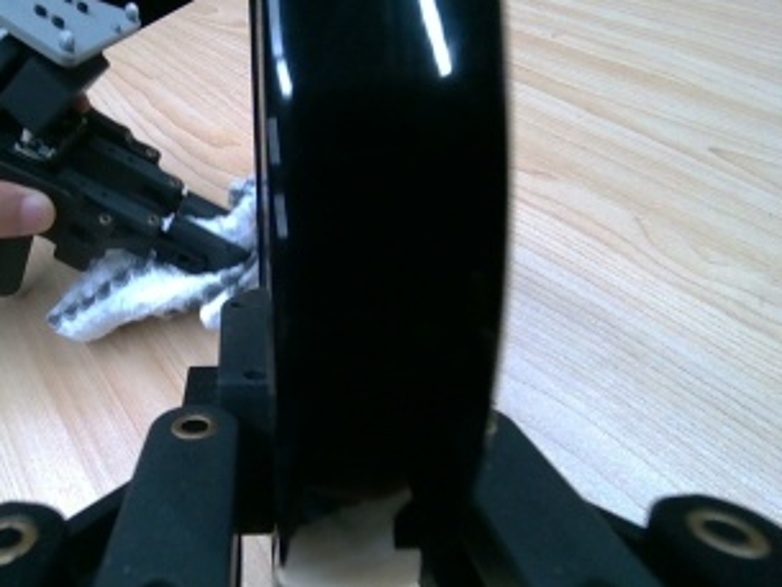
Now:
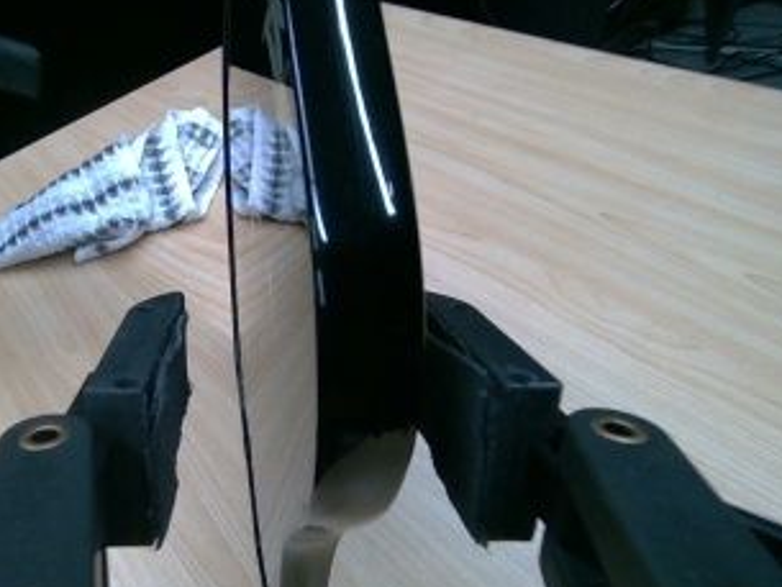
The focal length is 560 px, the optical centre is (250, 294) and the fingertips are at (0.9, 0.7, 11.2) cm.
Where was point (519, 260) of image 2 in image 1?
[601, 203]
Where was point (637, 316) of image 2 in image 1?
[750, 274]
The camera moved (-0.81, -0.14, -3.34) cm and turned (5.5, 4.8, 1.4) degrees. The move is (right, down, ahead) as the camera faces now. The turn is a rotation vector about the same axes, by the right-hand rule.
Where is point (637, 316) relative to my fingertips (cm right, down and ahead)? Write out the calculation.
Same point in image 1: (750, 274)
Lens distortion: small
With the camera's turn undone = (750, 274) rotated by (-5.5, -4.8, -1.4) degrees = (672, 317)
Disparity in x = 672 - 637 = 35 px
Pixels from centre = 672 - 250 = 422 px
Depth = (focal length × move right - pixels from centre × move ahead) / disparity = (560 × (-0.81) - 422 × (-3.34)) / 35 = (-453.6 - (-1409.48)) / 35 = 955.88 / 35 = 27.3 cm
Right of the camera ≈ 19.1 cm
Down from the camera ≈ 1.1 cm
From the fingertips = (right, down, depth) - fingertips = (19.1, 1.1, 27.3) - (0.9, 0.7, 11.2) = (18.2, 0.4, 16.1) cm
Between the fingers? no
